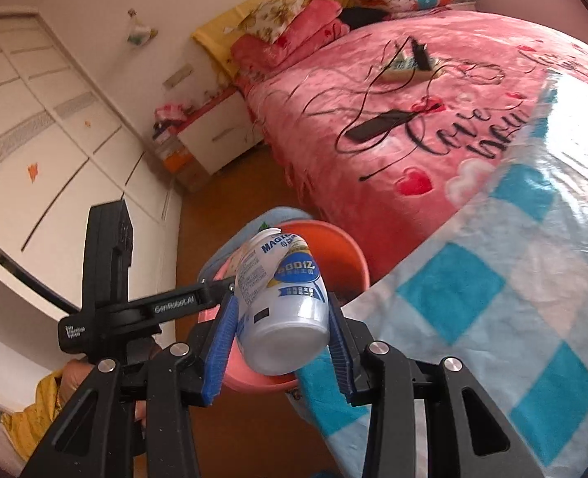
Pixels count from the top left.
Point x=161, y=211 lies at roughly 152 centimetres from the camera.
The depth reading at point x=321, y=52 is 113 centimetres.
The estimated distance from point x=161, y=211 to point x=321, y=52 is 140 centimetres.
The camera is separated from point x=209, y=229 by 144 centimetres.
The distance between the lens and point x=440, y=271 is 15 centimetres.
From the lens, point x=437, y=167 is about 30 centimetres away.
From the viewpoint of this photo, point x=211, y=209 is 157 centimetres away.
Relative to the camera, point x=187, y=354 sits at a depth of 7 centimetres.
